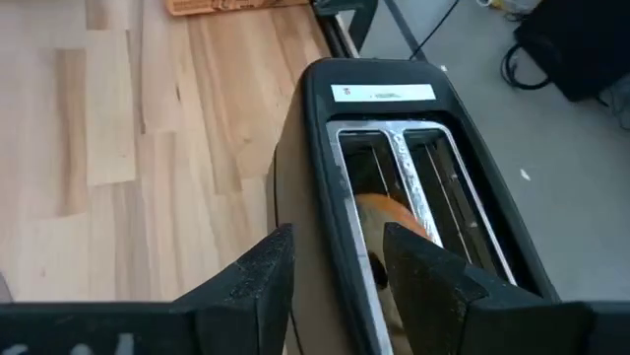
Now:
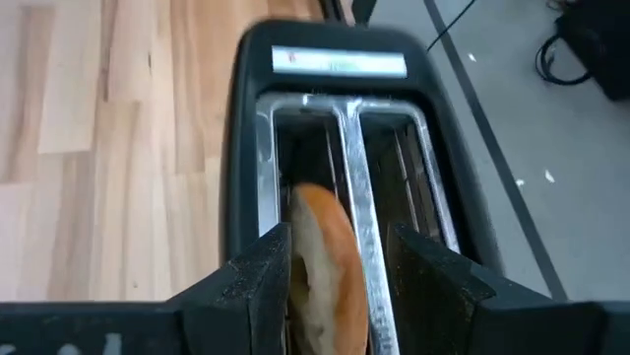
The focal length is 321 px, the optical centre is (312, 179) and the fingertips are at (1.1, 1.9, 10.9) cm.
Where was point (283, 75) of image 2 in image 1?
[342, 107]
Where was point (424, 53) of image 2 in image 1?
[447, 81]
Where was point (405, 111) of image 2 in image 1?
[437, 129]
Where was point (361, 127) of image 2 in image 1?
[406, 144]
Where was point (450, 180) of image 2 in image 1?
[482, 183]
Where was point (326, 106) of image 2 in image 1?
[377, 129]
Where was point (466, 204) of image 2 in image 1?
[498, 200]
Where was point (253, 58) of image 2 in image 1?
[317, 95]
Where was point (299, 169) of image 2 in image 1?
[356, 182]
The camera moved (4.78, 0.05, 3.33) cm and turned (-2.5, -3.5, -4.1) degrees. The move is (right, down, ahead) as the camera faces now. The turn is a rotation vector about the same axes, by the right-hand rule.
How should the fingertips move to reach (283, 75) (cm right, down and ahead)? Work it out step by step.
Same point in image 1: (342, 107)
Lens distortion: small
Without the rotation = (342, 107) rotated by (2.5, 3.5, 4.1) degrees = (368, 95)
Shift in x = 368 - 283 = 85 px
Pixels from centre = 368 - 312 = 56 px
Depth = (focal length * move right - pixels from centre * move ahead) / shift = (321 * 4.78 - 56 * 3.33) / 85 = (1534.38 - 186.48) / 85 = 1347.9 / 85 = 15.9 cm
Right of the camera = (x - centre x) * depth / focal length = (283 - 312) * 15.9 / 321 = -1.4 cm
Down from the camera = (y - centre y) * depth / focal length = (75 - 179) * 15.9 / 321 = -5.2 cm
Offset = (right, down, depth) - fingertips = (-1.4, -5.2, 15.9) - (1.1, 1.9, 10.9) = (-2.5, -7.1, 5.0) cm
Would the fingertips close on that exact spot? no
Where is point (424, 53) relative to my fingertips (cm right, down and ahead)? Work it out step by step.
Same point in image 1: (447, 81)
Lens distortion: small
Without the rotation = (447, 81) rotated by (2.5, 3.5, 4.1) degrees = (480, 73)
Shift in x = 480 - 424 = 56 px
Pixels from centre = 480 - 312 = 168 px
Depth = (focal length * move right - pixels from centre * move ahead) / shift = (321 * 4.78 - 168 * 3.33) / 56 = (1534.38 - 559.44) / 56 = 974.94 / 56 = 17.4 cm
Right of the camera = (x - centre x) * depth / focal length = (424 - 312) * 17.4 / 321 = 6.1 cm
Down from the camera = (y - centre y) * depth / focal length = (53 - 179) * 17.4 / 321 = -6.8 cm
Offset = (right, down, depth) - fingertips = (6.1, -6.8, 17.4) - (1.1, 1.9, 10.9) = (5.0, -8.7, 6.5) cm
Would the fingertips close on that exact spot? no
